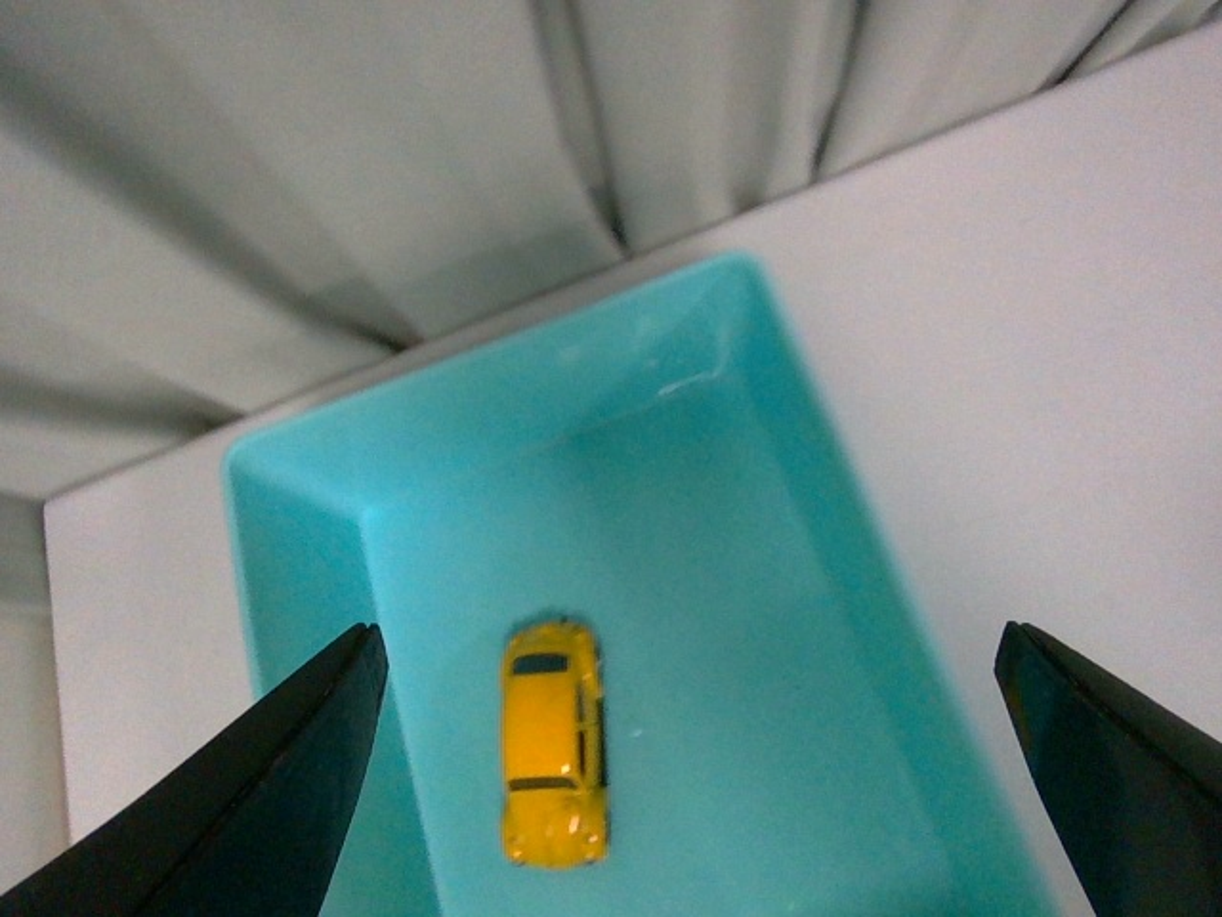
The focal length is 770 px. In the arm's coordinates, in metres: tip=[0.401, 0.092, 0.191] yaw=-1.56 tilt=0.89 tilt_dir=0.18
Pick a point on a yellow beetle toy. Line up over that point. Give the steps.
Yellow beetle toy: at (556, 770)
Where the gripper would land: (733, 714)
Gap right in the image ≈ -0.072 m
Gap up in the image ≈ -0.024 m
Image right, in the arm's axes = (cos(yaw), sin(yaw)) = (cos(-1.56), sin(-1.56)) = (0.011, -1.000)
Image up, in the arm's axes = (-sin(yaw), cos(yaw)) = (1.000, 0.011)
Move = gap right · image right + gap up · image up = -0.072 · (0.011, -1.000) + (-0.024) · (1.000, 0.011) = (-0.025, 0.072) m
New position = tip + move = (0.401, 0.092) + (-0.025, 0.072) = (0.376, 0.164) m
Length of the move = √((-0.025)² + 0.072²) = 0.076 m
Lined up to begin with (within 0.02 m)? 0.076 ≥ 0.02, so no
